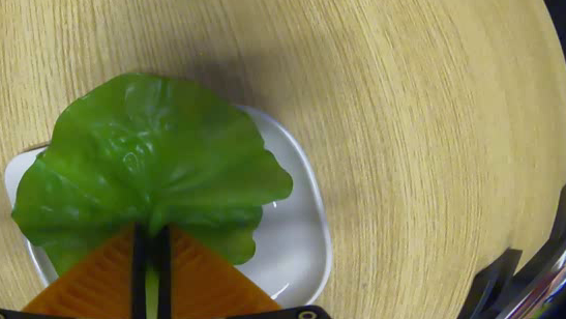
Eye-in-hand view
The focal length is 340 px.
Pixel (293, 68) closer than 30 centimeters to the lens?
yes

